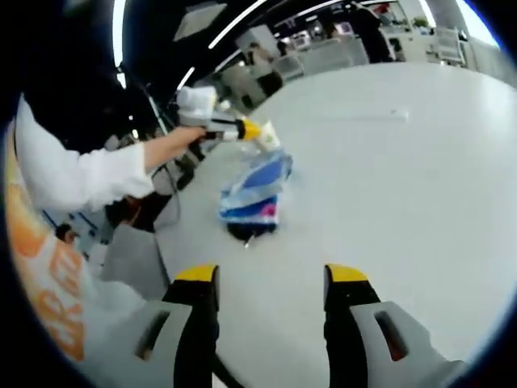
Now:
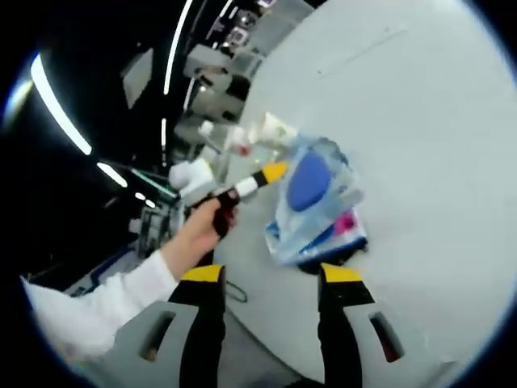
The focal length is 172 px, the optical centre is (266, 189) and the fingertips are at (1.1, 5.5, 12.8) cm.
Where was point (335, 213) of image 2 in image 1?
[264, 194]
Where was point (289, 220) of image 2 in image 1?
[238, 191]
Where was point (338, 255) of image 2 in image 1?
[254, 228]
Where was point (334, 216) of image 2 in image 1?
[263, 195]
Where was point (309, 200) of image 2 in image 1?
[256, 184]
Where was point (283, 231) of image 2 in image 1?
[231, 195]
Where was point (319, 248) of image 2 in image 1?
[246, 217]
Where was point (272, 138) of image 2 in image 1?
[261, 141]
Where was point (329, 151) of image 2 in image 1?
[287, 165]
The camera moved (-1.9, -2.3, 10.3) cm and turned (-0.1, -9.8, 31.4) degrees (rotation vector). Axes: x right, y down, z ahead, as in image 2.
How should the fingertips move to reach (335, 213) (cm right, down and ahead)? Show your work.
In image 1: (264, 194)
Lens distortion: too large to triangulate
Estimated depth ≈ 13.5 cm
Right of the camera ≈ 5.8 cm
Down from the camera ≈ 2.0 cm
Offset = (right, down, depth) - fingertips = (5.8, 2.0, 13.5) - (1.1, 5.5, 12.8) = (4.7, -3.5, 0.7) cm
Between the fingers? no
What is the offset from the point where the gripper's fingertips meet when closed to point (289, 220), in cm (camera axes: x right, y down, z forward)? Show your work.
In image 1: (238, 191)
Lens distortion: small
Corrected for the turn = (238, 191) rotated by (0.1, 9.8, -31.4) degrees = (271, 197)
Parallax in y = 197 - 220 = -23 px
Pixels from centre = 197 - 189 = 8 px
Depth = (focal length × move down - pixels from centre × move ahead) / parallax = (172 × (-2.3) - 8 × 10.3) / (-23) = (-395.6 - 82.4) / (-23) = -478 / (-23) = 20.8 cm
Right of the camera = (x - centre x) × depth / focal length = (289 - 266) × 20.8 / 172 = 2.8 cm
Down from the camera = (y - centre y) × depth / focal length = (220 - 189) × 20.8 / 172 = 3.7 cm
Offset = (right, down, depth) - fingertips = (2.8, 3.7, 20.8) - (1.1, 5.5, 12.8) = (1.7, -1.8, 8.0) cm
Between the fingers? no
